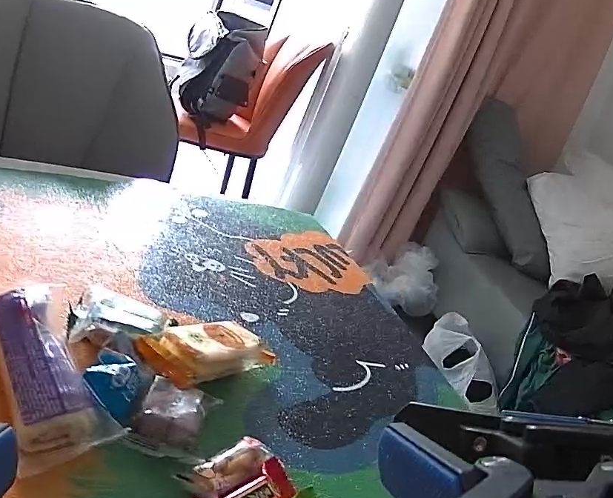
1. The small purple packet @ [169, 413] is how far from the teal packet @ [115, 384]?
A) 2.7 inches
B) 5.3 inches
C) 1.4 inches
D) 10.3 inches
C) 1.4 inches
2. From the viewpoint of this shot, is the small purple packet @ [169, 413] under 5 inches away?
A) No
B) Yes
A) No
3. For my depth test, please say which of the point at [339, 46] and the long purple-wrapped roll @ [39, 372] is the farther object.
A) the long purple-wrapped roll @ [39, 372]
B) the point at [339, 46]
B) the point at [339, 46]
